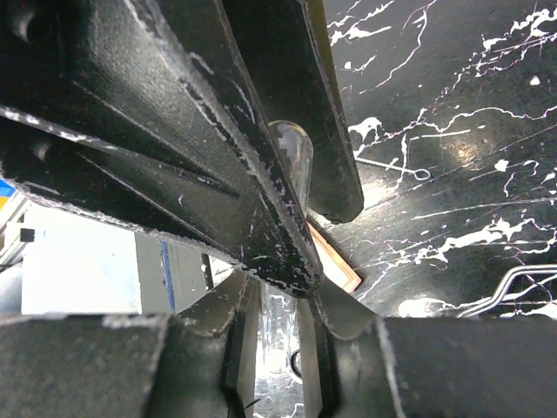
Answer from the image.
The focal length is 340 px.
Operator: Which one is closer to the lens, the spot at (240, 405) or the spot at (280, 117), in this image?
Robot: The spot at (240, 405)
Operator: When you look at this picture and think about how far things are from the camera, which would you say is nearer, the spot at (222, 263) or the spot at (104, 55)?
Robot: The spot at (104, 55)
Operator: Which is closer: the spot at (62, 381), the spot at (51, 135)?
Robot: The spot at (62, 381)
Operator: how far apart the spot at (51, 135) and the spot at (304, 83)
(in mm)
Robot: About 64 mm
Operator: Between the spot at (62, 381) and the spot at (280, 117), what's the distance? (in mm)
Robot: About 88 mm
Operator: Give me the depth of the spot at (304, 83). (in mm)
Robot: About 93 mm
